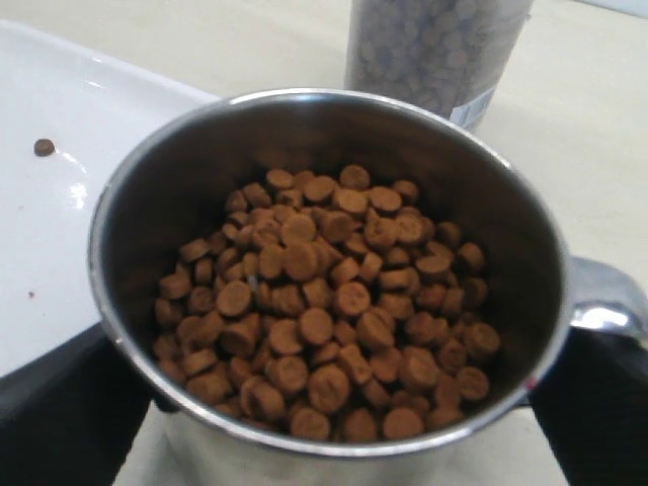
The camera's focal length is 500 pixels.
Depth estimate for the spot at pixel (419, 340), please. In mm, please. 108mm.
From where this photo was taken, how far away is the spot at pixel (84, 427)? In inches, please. 3.4in.
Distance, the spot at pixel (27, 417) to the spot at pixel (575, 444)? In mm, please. 96mm.
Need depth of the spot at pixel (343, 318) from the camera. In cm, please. 10.7cm.
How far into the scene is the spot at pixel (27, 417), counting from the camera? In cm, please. 7.1cm.
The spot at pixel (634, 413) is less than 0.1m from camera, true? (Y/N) Y.
